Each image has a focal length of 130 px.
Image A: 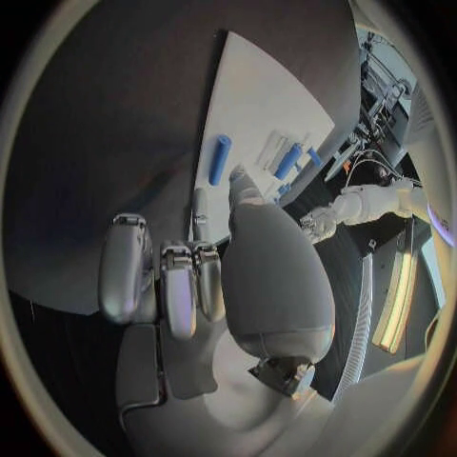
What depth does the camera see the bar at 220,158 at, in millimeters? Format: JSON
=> {"answer_mm": 129}
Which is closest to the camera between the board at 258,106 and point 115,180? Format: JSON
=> {"answer": "point 115,180"}
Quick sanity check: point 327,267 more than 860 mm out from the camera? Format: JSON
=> {"answer": true}
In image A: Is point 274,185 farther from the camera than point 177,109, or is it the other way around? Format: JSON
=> {"answer": "point 274,185"}
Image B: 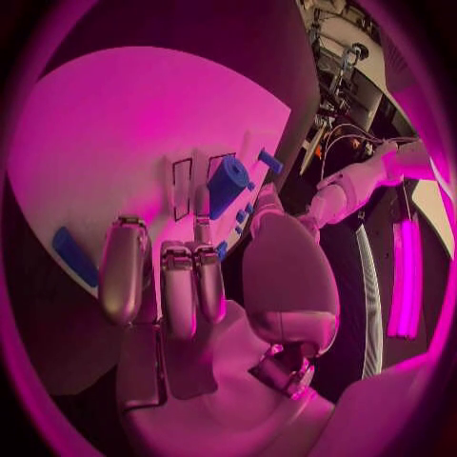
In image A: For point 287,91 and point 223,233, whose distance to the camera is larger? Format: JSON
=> {"answer": "point 223,233"}
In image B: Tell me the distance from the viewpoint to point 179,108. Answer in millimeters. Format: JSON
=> {"answer_mm": 79}
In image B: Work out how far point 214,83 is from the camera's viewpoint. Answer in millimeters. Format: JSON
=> {"answer_mm": 86}
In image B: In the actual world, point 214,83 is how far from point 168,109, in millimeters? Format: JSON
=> {"answer_mm": 47}
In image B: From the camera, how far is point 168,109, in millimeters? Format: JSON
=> {"answer_mm": 74}
